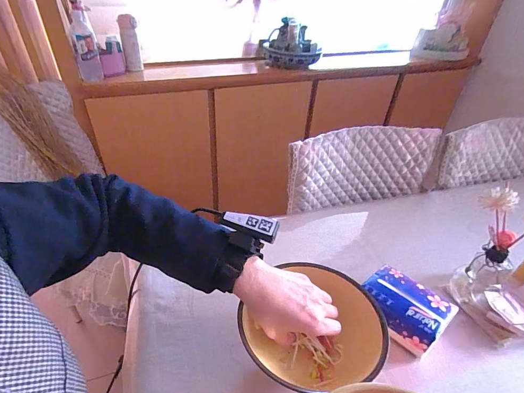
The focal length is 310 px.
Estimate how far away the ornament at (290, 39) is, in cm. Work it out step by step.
Opposite edges: (259, 47), (321, 47)
True size ~ 26.1 cm
Size in pixels = 321 - 259 = 62 px
Distance = focal length * true size / size in pixels = 310 * 26.1 / 62 = 130.5 cm
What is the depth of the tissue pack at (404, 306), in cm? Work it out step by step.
Opposite edges: (365, 280), (441, 335)
True size ~ 14.3 cm
Size in pixels = sqrt((441 - 365)**2 + (335 - 280)**2) = 94 px
Distance = focal length * true size / size in pixels = 310 * 14.3 / 94 = 47.2 cm
